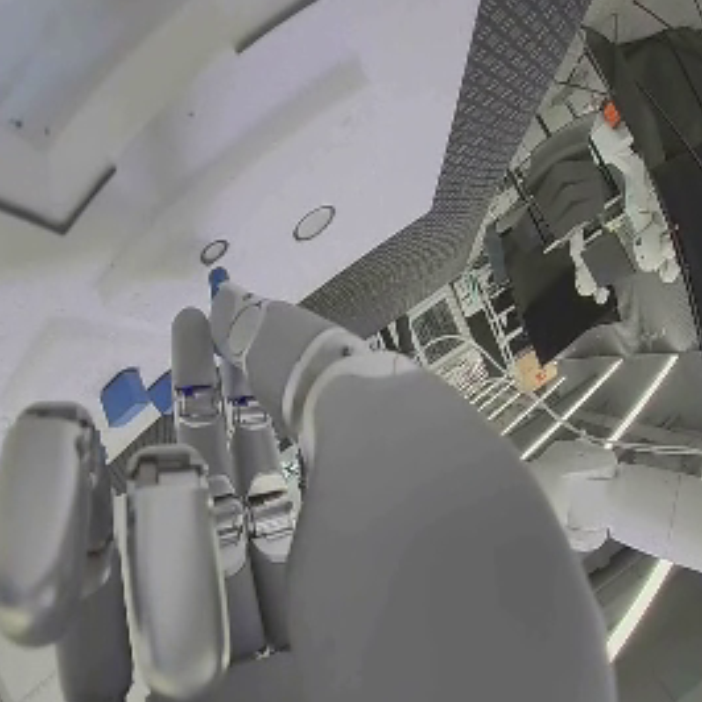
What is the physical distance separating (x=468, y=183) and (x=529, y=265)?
2.229 metres

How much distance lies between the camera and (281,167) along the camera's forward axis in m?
0.125

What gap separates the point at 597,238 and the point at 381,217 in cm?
214.6

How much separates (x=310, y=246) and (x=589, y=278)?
232.8 centimetres

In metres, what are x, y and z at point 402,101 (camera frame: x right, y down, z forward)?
(0.022, -0.084, 0.139)

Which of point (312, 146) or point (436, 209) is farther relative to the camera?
point (436, 209)

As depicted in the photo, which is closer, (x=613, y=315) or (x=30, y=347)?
(x=30, y=347)

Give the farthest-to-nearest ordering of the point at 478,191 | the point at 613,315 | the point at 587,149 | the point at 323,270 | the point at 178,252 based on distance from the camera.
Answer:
the point at 613,315 > the point at 587,149 > the point at 478,191 > the point at 323,270 > the point at 178,252

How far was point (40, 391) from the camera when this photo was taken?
0.387 feet

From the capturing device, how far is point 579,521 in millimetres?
377

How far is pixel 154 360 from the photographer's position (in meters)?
0.170

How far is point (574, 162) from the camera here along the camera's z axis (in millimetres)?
1314

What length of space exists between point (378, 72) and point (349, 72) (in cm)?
1.4

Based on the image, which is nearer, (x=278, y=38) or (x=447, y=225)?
(x=278, y=38)

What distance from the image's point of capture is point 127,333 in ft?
0.452

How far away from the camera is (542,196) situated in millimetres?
1409

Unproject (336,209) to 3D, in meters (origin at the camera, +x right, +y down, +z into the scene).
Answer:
(-0.007, -0.057, 0.177)

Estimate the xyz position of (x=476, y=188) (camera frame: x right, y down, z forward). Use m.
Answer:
(0.109, -0.116, 0.296)

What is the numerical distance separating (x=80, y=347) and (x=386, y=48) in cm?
14.5

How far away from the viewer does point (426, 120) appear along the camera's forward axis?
0.531 feet

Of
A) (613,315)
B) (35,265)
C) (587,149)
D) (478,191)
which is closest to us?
(35,265)

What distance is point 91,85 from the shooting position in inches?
2.32

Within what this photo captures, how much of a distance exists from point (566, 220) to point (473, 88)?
155.3 centimetres
